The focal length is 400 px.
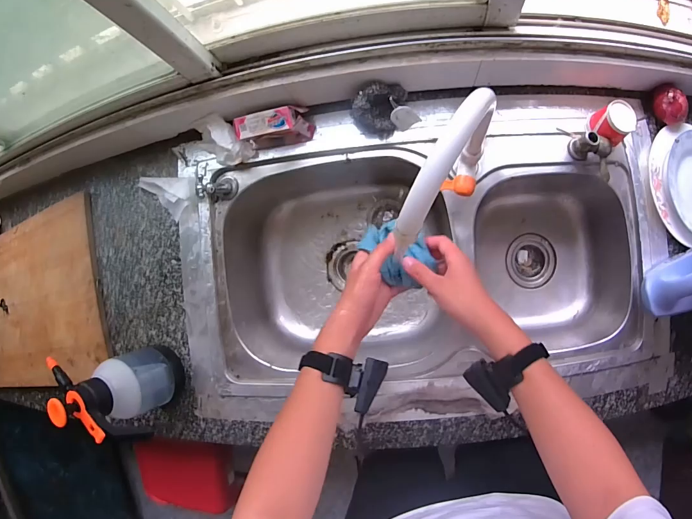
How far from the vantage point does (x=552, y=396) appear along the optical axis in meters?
0.361

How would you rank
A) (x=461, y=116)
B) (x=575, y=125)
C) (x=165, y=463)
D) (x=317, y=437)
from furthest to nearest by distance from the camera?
(x=165, y=463) > (x=575, y=125) > (x=317, y=437) > (x=461, y=116)

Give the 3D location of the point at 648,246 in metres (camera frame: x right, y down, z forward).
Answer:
(0.521, -0.023, 0.534)

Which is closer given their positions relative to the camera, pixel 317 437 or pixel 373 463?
pixel 317 437

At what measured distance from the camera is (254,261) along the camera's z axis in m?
0.795

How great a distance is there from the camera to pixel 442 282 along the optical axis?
0.473m

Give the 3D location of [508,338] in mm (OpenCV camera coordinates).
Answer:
(184, 88, 412)

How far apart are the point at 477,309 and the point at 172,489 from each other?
1082mm

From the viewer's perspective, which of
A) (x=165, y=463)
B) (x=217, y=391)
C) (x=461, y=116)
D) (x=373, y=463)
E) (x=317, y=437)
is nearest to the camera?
(x=461, y=116)

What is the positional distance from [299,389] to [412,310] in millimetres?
412

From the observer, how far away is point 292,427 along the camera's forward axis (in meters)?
0.383

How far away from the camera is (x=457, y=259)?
48.1 cm

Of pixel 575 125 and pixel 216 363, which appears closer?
pixel 575 125

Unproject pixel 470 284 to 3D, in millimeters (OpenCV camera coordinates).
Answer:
(150, 30, 462)

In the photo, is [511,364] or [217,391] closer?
[511,364]

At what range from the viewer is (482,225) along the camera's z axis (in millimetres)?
735

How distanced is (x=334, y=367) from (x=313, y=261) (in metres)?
0.404

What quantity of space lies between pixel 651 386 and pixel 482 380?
1.348 feet

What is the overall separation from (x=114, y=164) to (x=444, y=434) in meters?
0.816

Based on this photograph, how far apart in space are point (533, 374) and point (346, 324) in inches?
8.82

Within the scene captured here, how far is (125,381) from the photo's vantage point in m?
0.537

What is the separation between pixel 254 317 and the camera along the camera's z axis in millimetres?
756

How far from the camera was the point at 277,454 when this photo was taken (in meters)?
0.364
